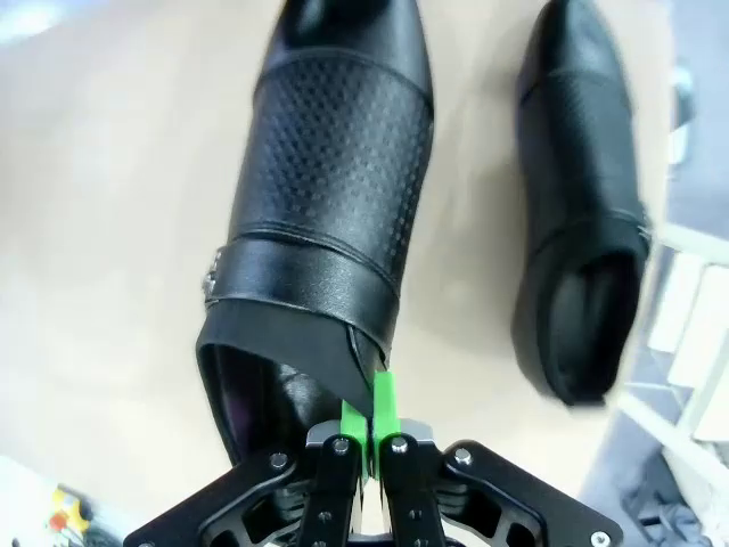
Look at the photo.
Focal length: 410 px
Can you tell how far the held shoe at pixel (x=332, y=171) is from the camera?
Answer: 0.129m
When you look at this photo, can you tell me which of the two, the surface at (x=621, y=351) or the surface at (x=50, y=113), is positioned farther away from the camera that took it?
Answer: the surface at (x=50, y=113)
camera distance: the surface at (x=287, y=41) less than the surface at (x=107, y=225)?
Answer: yes
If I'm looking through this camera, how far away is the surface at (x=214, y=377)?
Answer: 0.137m
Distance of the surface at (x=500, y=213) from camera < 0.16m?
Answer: no
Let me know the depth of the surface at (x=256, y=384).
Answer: 0.151m
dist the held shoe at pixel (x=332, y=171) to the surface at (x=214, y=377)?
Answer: 0.081m
